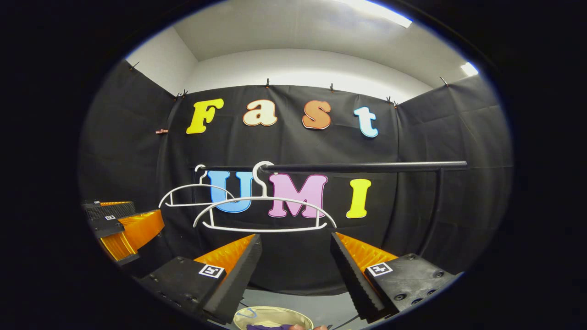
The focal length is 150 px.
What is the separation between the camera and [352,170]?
8.92 inches

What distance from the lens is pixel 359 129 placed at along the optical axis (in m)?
0.955

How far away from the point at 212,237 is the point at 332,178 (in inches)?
37.08

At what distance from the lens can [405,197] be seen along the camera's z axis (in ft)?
2.780

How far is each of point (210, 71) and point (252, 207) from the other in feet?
4.812

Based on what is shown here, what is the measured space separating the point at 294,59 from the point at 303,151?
45.62 inches

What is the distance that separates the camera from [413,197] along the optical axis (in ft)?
2.571

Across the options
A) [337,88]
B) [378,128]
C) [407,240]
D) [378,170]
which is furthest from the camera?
[337,88]

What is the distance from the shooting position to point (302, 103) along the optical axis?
955 mm

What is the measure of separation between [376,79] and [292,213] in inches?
75.43

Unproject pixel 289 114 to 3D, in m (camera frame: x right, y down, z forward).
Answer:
(-0.032, -0.416, 0.945)

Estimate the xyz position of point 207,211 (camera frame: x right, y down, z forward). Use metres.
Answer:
(-0.575, 0.327, 0.815)

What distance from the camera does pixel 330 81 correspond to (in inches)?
45.64

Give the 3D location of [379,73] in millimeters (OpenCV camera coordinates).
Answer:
(1137, -1437, 1310)

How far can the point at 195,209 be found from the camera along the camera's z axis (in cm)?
81.3

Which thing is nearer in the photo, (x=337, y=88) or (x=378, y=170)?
(x=378, y=170)

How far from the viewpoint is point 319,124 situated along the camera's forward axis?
936mm

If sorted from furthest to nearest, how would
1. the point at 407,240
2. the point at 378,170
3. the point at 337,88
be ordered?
1. the point at 337,88
2. the point at 407,240
3. the point at 378,170

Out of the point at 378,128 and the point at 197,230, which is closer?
the point at 197,230

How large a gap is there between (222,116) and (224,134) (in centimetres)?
17.1

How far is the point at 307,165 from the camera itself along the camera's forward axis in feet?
0.915

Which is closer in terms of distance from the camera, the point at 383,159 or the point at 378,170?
the point at 378,170

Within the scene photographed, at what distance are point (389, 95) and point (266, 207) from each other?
1.720m
